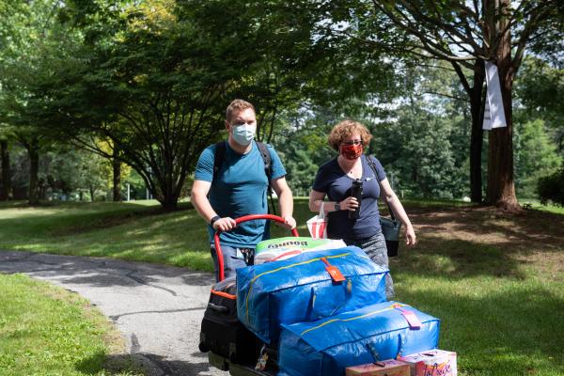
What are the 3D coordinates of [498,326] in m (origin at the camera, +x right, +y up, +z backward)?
(2.20, -1.41, -6.29)

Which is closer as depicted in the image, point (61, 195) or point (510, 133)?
point (510, 133)

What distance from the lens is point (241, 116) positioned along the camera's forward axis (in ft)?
13.3

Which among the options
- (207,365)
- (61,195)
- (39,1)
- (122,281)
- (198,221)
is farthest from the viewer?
(61,195)

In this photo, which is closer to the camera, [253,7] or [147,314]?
[147,314]

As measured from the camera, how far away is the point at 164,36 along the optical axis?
1892cm

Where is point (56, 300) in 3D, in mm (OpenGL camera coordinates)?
(-2777, -1386, -7637)

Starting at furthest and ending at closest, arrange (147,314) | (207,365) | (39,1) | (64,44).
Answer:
1. (39,1)
2. (64,44)
3. (147,314)
4. (207,365)

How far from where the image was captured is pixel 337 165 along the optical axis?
4590 millimetres

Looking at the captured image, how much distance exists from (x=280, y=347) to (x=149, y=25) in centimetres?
1839

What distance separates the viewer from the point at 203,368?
15.8ft

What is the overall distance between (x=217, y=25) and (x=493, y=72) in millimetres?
5885

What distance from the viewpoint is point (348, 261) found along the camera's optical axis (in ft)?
10.7

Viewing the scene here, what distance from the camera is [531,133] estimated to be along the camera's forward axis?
211 ft

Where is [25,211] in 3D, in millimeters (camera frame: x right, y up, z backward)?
(-12653, -1184, -30578)

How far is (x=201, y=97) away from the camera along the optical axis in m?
20.2

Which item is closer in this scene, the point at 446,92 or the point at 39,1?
the point at 39,1

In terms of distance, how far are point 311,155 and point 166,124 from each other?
53.6 metres

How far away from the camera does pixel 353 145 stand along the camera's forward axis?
439cm

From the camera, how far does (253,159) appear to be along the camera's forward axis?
4242 mm

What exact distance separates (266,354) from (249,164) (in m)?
1.42

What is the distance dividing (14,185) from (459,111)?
140ft

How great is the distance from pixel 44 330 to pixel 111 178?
1967 inches
